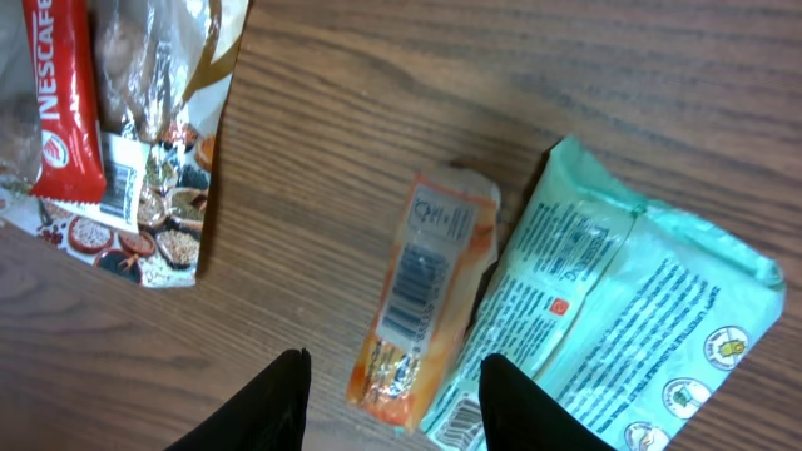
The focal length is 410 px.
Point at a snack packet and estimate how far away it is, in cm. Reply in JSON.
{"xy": [444, 246], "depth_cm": 10.7}
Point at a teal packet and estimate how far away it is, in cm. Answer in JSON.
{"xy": [630, 306], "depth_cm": 12.3}
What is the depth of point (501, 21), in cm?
14.4
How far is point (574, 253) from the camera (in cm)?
12.7
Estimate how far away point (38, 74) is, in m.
0.15
